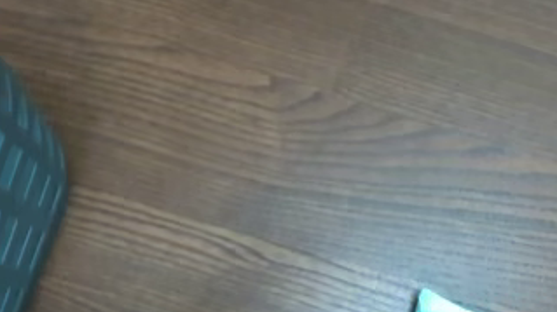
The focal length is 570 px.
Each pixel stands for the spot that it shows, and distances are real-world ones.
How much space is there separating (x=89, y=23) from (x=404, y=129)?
0.824 feet

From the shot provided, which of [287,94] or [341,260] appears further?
[287,94]

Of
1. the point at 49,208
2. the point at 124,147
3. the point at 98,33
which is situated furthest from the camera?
the point at 98,33

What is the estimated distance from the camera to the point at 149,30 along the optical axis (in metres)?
0.459

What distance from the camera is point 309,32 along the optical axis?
1.493 ft

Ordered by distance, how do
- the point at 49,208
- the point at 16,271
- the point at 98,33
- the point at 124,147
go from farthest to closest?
the point at 98,33 > the point at 124,147 > the point at 49,208 > the point at 16,271

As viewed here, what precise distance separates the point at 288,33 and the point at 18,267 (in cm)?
25.1

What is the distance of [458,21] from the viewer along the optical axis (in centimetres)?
45.5

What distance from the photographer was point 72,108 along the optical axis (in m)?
0.440

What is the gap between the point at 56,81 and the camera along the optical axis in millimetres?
448

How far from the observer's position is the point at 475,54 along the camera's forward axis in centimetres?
44.5

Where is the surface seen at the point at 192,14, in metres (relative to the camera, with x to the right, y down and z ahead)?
(-0.064, -0.107, 0.462)

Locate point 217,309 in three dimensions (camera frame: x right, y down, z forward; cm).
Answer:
(-4.1, 10.6, 39.0)

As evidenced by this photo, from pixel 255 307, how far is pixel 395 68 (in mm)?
210

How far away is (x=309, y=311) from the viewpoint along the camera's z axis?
38.7cm

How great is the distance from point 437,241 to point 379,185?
2.31 inches

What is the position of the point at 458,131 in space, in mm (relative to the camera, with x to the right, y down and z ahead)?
(138, -19, 425)

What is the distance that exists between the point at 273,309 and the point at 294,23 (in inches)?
8.69

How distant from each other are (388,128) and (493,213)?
10.1 centimetres

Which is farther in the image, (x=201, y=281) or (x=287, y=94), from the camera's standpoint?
(x=287, y=94)

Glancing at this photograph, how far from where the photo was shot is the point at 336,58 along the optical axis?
0.447 metres

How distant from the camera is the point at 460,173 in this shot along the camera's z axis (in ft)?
1.360
